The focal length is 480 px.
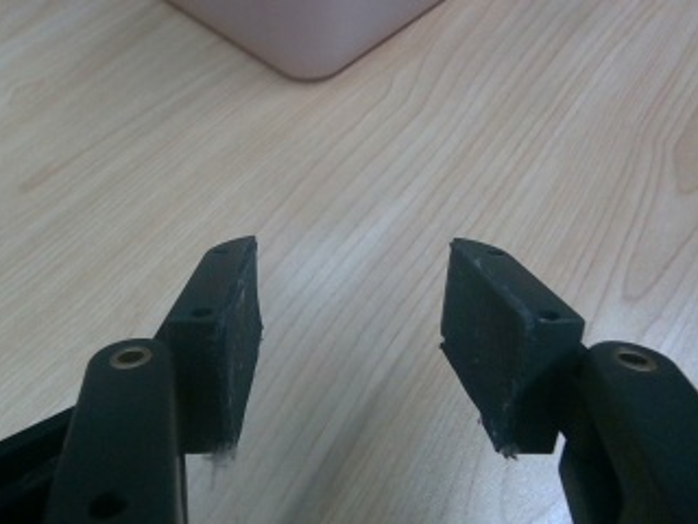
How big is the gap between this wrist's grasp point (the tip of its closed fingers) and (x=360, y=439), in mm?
57

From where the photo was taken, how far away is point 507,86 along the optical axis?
0.229 meters

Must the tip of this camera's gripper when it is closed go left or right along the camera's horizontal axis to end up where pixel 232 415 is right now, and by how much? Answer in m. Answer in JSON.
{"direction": "left", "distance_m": 0.020}

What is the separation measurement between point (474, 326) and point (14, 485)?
0.262 feet

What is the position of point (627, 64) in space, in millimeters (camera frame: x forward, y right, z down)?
(237, 132, -94)

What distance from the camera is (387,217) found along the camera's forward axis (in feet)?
0.621

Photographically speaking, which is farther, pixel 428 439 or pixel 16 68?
pixel 16 68

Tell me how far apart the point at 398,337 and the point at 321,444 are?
0.043m

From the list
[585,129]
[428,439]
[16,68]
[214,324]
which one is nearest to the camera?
[214,324]

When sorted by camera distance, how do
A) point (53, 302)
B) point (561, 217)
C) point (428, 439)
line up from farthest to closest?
point (561, 217), point (53, 302), point (428, 439)

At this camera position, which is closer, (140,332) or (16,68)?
(140,332)

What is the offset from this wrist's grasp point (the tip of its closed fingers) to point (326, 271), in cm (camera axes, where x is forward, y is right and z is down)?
(6.2, -0.9, -0.4)

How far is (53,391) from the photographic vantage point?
0.151 metres

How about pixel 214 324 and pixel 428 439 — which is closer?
pixel 214 324

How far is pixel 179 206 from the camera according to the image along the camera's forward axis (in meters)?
0.191

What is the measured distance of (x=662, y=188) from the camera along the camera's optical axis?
0.198m

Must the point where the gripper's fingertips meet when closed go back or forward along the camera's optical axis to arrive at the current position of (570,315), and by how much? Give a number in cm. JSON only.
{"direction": "back", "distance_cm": 3.6}

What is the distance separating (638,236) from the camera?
186 mm

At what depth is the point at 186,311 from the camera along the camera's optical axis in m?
0.076

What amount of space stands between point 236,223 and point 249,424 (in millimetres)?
79

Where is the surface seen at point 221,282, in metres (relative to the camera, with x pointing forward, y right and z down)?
(0.086, -0.024, 0.004)

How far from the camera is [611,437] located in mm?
64

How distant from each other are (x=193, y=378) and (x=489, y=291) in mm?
54

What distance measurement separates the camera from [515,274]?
0.091 metres

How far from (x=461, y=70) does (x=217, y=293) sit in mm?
197

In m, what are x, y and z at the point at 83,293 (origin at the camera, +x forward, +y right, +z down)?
(0.170, -0.099, 0.012)

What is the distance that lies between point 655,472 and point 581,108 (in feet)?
0.667
